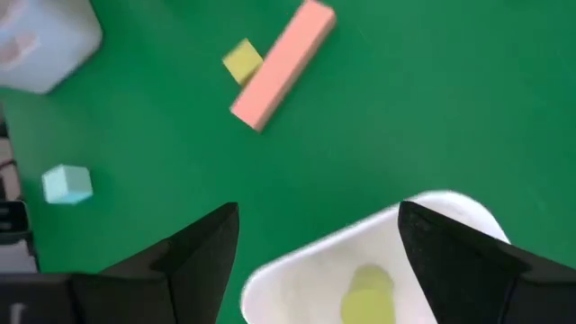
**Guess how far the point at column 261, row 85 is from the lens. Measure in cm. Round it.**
25 centimetres

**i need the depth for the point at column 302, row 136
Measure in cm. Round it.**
25 centimetres

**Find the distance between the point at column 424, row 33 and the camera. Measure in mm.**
229 millimetres

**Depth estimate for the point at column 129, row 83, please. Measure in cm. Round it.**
32 centimetres

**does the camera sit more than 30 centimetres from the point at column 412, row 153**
no

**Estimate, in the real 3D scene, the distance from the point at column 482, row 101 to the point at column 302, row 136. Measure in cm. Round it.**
14 centimetres

